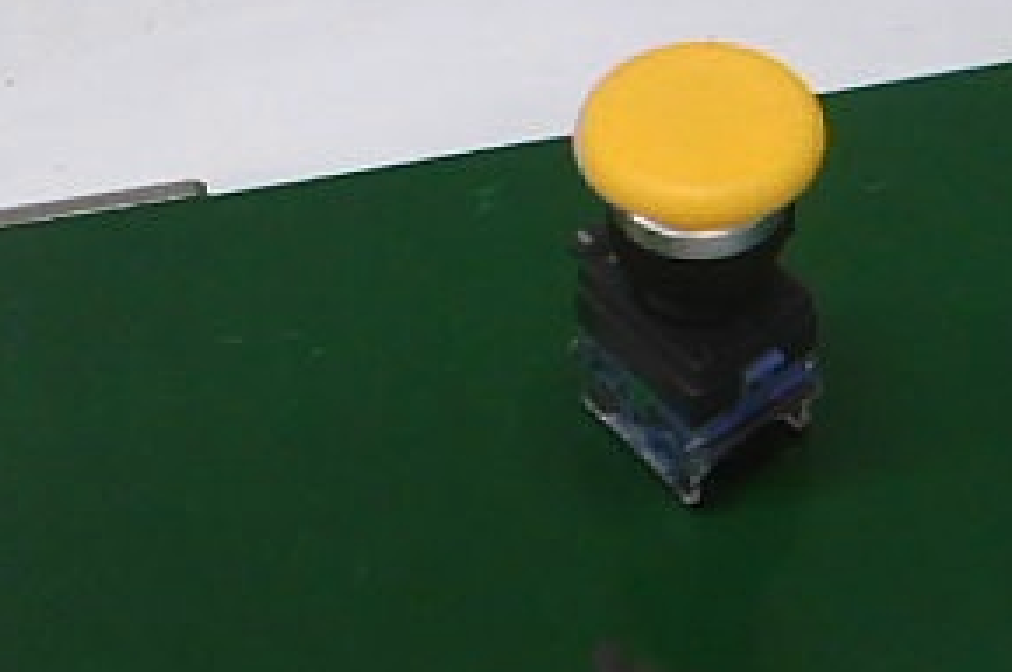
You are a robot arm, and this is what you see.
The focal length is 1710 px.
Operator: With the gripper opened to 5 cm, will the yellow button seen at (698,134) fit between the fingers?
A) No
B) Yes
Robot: B
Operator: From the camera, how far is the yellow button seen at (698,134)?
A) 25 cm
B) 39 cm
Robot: A
